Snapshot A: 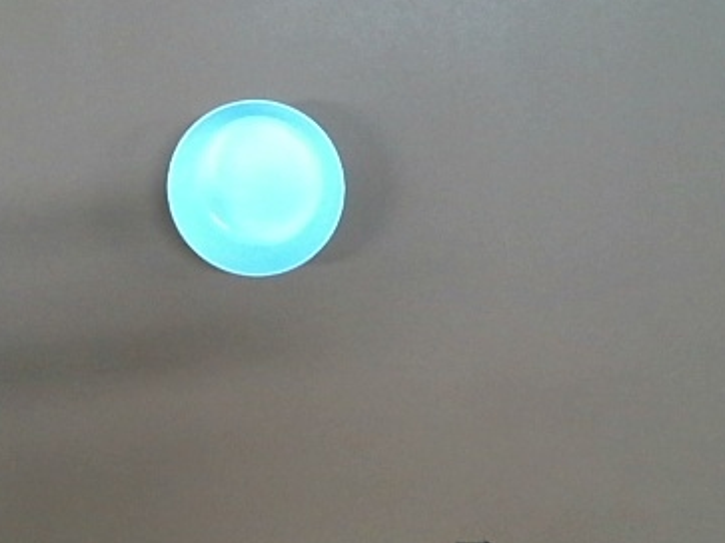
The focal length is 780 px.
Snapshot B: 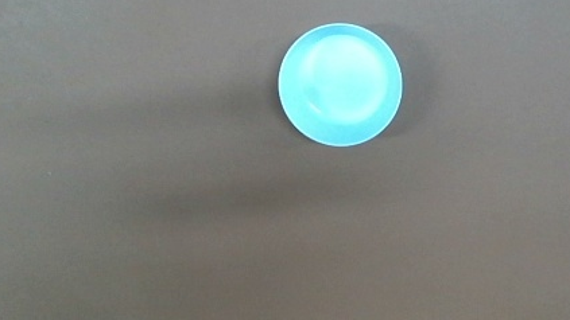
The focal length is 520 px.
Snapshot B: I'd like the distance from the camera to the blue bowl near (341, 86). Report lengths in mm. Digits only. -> 553
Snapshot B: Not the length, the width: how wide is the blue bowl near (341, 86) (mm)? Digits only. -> 128
